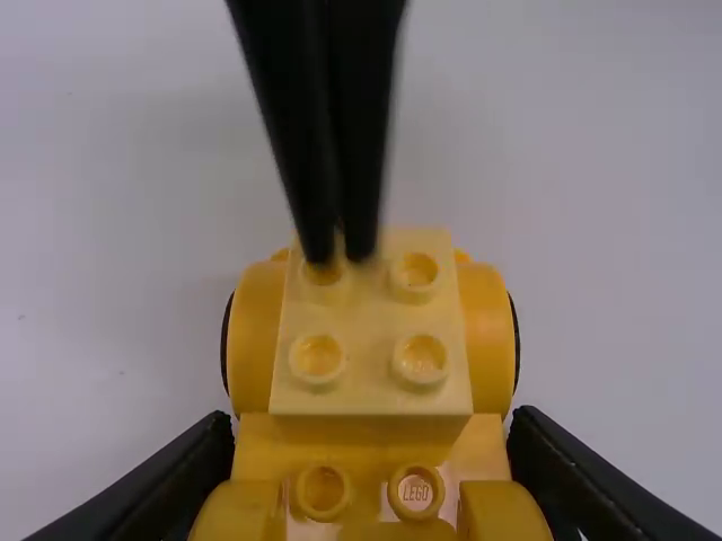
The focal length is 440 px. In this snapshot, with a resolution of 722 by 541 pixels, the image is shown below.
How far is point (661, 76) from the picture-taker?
0.184m

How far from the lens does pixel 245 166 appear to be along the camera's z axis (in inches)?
6.03

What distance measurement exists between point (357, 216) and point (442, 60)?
0.161m

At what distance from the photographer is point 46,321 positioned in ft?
0.393

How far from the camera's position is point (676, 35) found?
20.1 cm

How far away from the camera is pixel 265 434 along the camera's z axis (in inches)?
3.22

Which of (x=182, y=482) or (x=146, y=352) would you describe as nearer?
(x=182, y=482)

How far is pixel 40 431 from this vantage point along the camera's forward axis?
104mm

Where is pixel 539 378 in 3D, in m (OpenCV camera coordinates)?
(0.043, 0.026, 0.112)

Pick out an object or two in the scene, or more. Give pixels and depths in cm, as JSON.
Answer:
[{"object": "yellow car", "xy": [375, 339], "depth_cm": 7.2}]

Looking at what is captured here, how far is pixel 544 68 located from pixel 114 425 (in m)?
0.202

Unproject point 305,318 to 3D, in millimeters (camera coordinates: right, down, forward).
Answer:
(-11, 7, 74)

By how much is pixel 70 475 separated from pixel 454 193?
0.129 meters

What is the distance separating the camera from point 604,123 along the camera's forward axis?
0.167 m

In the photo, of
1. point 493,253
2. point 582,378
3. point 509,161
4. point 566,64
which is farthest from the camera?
point 566,64

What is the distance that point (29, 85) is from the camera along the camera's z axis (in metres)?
0.180

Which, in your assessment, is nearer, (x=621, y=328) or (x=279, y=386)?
(x=279, y=386)
